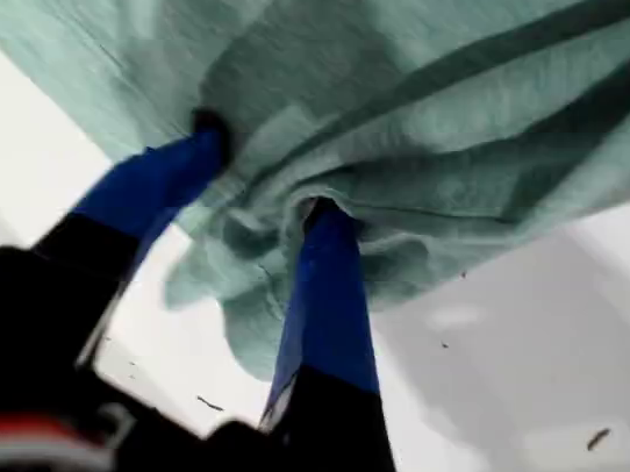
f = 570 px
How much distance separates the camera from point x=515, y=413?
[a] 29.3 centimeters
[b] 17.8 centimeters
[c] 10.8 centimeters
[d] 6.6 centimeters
b
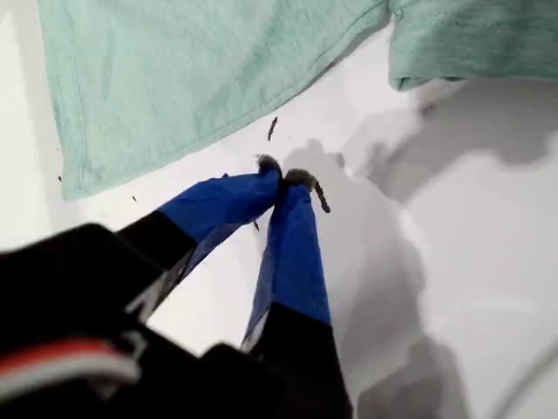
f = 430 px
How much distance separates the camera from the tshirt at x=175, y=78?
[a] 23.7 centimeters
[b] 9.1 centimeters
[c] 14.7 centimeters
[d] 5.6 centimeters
a
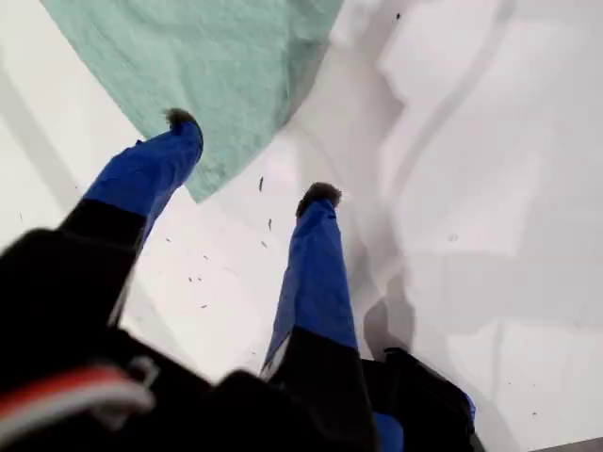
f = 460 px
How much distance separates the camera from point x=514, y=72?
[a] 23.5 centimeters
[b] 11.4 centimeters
a
